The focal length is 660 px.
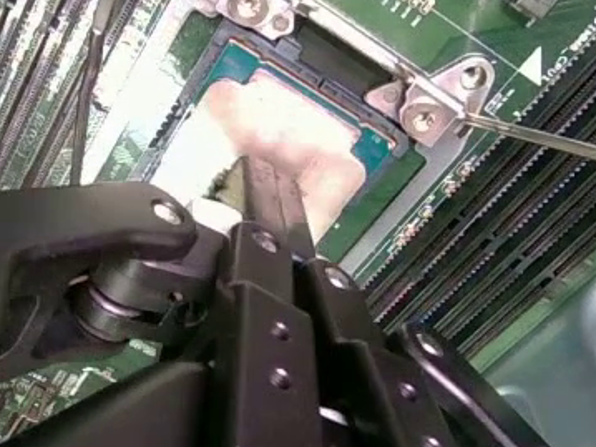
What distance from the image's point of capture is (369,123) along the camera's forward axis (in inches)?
6.12

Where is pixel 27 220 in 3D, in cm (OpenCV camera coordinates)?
(-3.9, -0.1, 9.2)

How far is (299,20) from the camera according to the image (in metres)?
0.148

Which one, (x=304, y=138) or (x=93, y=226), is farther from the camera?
(x=304, y=138)

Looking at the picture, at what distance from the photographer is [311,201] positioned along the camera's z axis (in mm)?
161

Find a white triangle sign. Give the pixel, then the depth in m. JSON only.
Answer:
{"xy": [533, 65], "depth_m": 0.154}

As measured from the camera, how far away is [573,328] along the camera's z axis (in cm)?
18.3

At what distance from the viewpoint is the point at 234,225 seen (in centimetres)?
12.7

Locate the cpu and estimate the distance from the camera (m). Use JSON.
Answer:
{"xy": [251, 125], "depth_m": 0.151}

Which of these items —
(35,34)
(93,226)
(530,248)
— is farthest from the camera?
(530,248)

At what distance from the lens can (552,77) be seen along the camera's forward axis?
0.156 metres

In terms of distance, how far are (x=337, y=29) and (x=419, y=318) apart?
83mm

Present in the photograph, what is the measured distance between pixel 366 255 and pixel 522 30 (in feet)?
0.210

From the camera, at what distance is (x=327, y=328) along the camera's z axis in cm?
11.4

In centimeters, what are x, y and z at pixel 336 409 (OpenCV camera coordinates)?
(0.6, 2.9, 10.3)

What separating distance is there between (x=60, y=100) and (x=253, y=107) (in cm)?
4.7

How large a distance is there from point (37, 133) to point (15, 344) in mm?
75

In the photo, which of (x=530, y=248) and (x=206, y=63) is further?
(x=530, y=248)

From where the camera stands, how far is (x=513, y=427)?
114 millimetres
